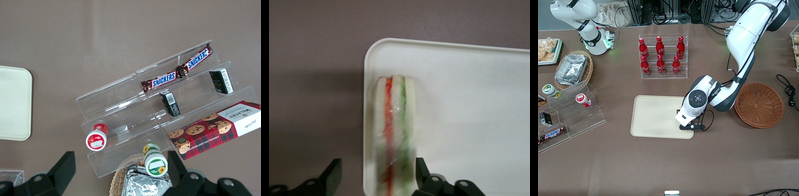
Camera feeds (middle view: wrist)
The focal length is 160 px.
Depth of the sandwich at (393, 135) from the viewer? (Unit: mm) 159 mm
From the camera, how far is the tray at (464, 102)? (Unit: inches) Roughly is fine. 10 in
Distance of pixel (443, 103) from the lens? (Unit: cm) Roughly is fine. 24 cm
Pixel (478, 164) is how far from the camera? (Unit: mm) 270 mm
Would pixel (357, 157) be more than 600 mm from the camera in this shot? No
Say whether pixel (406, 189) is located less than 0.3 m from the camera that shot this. Yes
